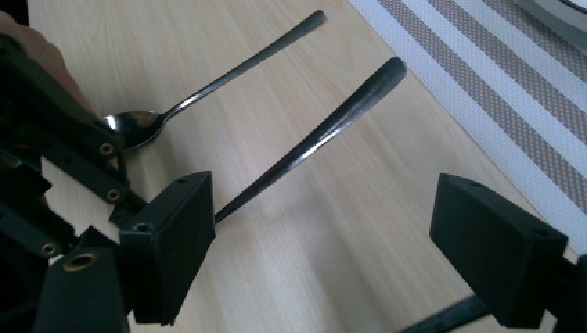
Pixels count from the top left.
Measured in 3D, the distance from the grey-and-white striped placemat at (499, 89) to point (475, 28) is 0.043 m.
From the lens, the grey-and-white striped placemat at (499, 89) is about 0.159 m away.
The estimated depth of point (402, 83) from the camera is 0.175 m.
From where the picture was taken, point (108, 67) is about 0.255 m away.
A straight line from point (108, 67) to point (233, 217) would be 0.184 m long.
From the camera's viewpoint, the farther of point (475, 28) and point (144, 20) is point (144, 20).
